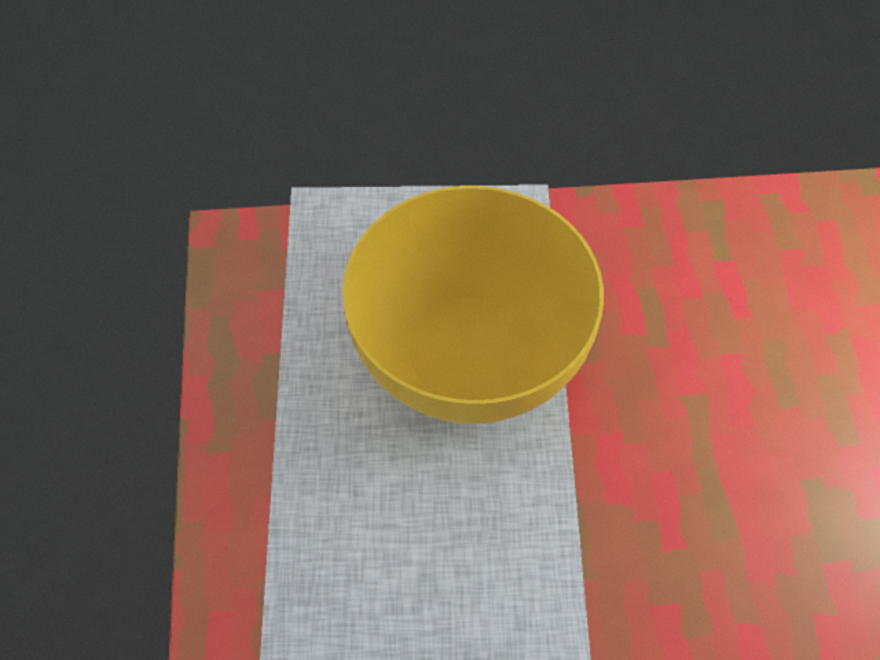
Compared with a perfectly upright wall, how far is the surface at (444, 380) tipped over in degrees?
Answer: 90 degrees.
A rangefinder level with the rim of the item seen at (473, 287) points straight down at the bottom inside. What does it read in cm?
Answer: 11.0 cm.
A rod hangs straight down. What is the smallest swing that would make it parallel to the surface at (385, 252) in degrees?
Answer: 17 degrees.
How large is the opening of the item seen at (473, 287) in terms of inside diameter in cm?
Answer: 23.0 cm.
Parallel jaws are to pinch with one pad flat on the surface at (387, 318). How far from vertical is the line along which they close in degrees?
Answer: 48 degrees.
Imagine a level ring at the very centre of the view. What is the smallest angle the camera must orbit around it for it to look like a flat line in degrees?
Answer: 59 degrees.
